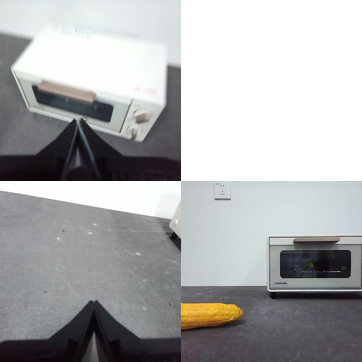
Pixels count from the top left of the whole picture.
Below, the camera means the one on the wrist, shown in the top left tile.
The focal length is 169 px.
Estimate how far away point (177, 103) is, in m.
0.595
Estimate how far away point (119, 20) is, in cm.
63.4
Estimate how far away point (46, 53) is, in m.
0.447
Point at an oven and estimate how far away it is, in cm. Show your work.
Location: (98, 64)
Edge pixels: (12, 65), (166, 95)
Size in pixels = sqrt((166 - 12)^2 + (95 - 65)^2) = 157 px
Physical size ≈ 36.0 cm
Distance = focal length * physical size / size in pixels = 169 * 36.0 / 157 = 38.8 cm
